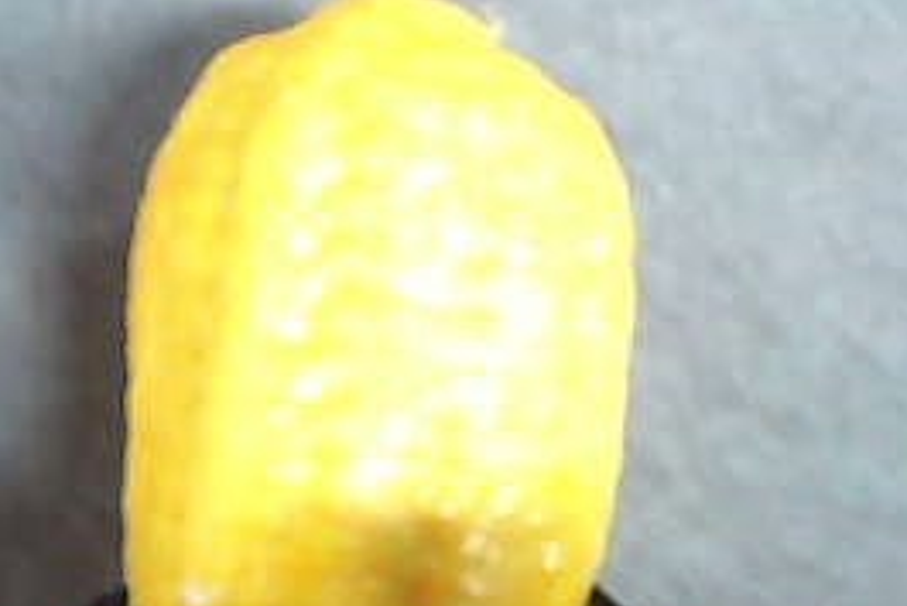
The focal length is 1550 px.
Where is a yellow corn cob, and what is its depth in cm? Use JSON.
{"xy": [385, 227], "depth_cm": 11.4}
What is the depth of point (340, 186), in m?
0.114
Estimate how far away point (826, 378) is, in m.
0.158
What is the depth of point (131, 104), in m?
0.156
